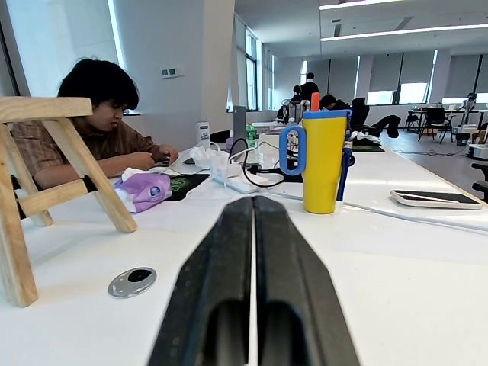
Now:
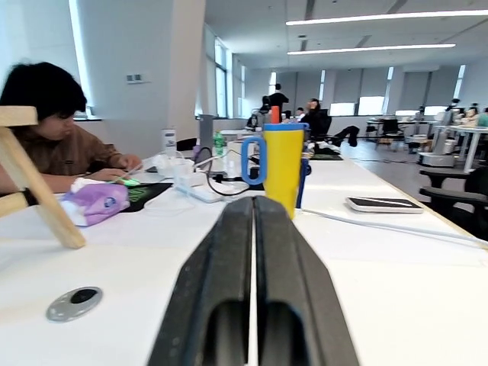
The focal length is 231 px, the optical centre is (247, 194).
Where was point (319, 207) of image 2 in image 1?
[362, 200]
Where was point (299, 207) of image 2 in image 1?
[340, 199]
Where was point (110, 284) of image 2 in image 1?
[163, 265]
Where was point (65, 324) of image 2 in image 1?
[126, 300]
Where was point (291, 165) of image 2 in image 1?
[332, 155]
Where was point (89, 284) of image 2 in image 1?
[144, 264]
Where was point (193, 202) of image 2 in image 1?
[230, 193]
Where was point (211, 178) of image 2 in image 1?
[246, 170]
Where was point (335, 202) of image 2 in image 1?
[379, 195]
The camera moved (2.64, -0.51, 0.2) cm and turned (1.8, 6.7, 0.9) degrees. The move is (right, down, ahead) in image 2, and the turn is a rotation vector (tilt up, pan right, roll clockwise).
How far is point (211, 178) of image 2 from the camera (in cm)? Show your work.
Same point in image 1: (246, 170)
Lens distortion: small
Without the rotation = (246, 170) rotated by (-1.8, -6.7, -0.9) degrees = (219, 177)
Parallax in x = 219 − 211 = 8 px, too small to triangulate
Estimated depth ≈ 79.4 cm
